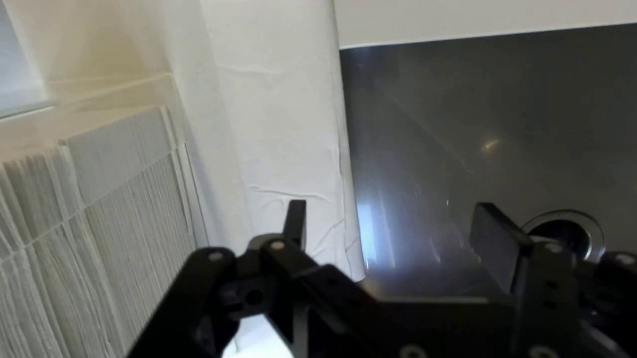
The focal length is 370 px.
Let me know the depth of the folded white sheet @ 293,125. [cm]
~25.0 centimeters
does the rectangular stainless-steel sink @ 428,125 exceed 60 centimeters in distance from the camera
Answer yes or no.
no
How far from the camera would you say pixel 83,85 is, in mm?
~260 millimeters
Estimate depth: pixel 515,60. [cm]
~38.6 centimeters
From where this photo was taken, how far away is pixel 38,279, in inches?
~6.4 inches
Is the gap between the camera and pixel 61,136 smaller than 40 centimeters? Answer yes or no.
yes
